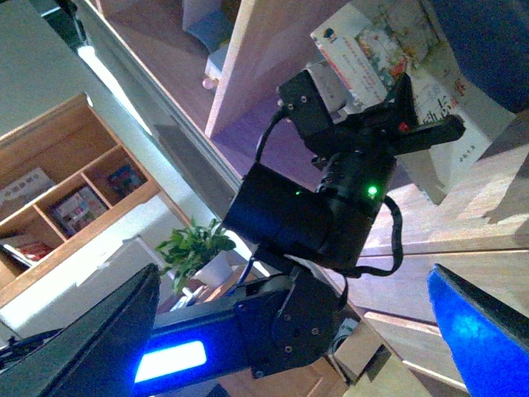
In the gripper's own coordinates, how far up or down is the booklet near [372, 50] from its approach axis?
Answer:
up 3.9 cm
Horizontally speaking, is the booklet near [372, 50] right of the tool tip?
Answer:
yep
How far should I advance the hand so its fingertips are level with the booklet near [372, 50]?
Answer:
27.2 cm
